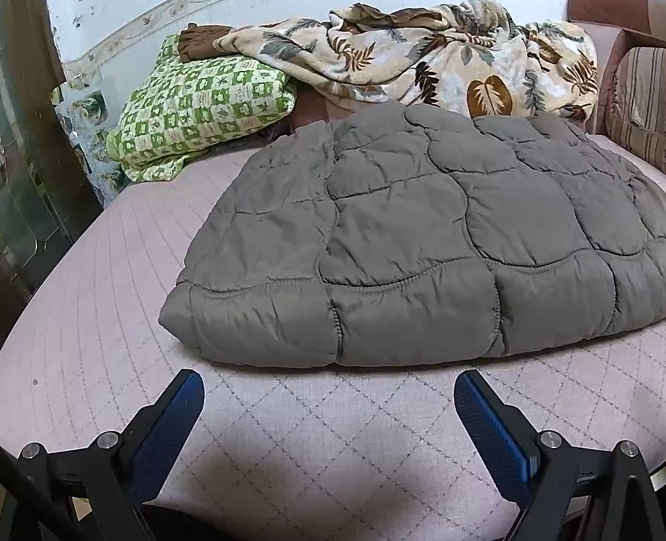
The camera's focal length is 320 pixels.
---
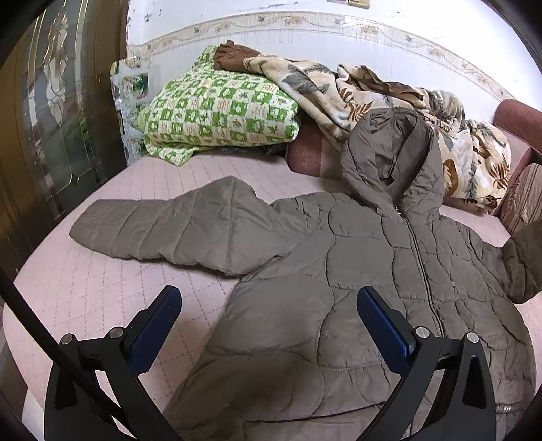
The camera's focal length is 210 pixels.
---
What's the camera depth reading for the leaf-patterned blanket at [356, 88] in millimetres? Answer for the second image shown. Close to 486 mm.
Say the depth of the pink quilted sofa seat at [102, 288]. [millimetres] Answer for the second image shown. Around 220 mm.
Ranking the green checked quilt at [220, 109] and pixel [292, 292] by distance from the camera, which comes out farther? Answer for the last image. The green checked quilt at [220, 109].
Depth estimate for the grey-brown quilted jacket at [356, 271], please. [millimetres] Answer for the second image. It's 241 mm away.
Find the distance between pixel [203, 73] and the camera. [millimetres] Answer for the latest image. Approximately 518 mm.
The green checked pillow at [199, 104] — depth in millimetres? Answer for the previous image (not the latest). 590 mm, roughly.
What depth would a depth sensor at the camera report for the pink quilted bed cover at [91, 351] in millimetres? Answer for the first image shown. Roughly 277 mm from the viewpoint.
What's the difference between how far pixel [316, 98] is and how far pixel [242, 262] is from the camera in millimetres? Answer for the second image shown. Just about 201 mm.
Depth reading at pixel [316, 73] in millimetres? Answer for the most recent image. Roughly 516 mm.
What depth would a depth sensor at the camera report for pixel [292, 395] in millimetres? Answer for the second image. Maybe 127 mm.
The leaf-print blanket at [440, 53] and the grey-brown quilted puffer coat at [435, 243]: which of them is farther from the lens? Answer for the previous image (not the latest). Farther: the leaf-print blanket
